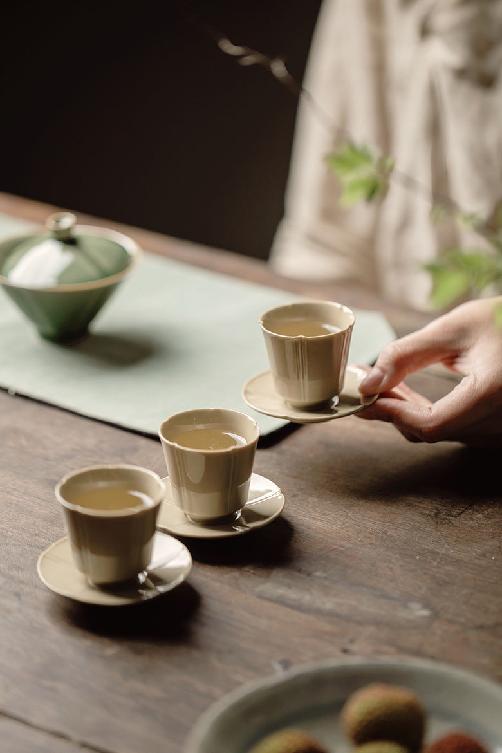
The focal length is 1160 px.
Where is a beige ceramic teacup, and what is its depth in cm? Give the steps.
Location: (111, 520)
Edges: (110, 466), (111, 584)
Apparent size = sqrt((111 - 110)^2 + (584 - 466)^2) = 118 px
True size ≈ 7.2 cm
Depth = focal length * true size / apparent size = 1160 * 7.2 / 118 = 70.8 cm
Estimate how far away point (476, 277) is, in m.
0.561
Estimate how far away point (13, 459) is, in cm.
89.2
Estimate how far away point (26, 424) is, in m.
0.952
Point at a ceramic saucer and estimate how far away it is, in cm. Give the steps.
Location: (83, 591)
Edges: (40, 577), (190, 568)
Apparent size = sqrt((190 - 40)^2 + (577 - 568)^2) = 150 px
True size ≈ 9.5 cm
Depth = focal length * true size / apparent size = 1160 * 9.5 / 150 = 73.5 cm
